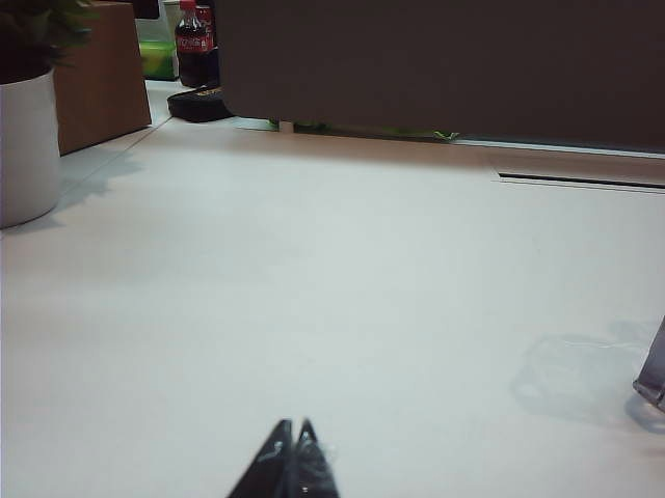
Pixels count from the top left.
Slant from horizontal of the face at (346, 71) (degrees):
90 degrees
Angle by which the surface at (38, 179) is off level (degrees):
79 degrees
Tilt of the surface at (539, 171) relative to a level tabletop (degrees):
0 degrees
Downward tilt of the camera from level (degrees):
31 degrees
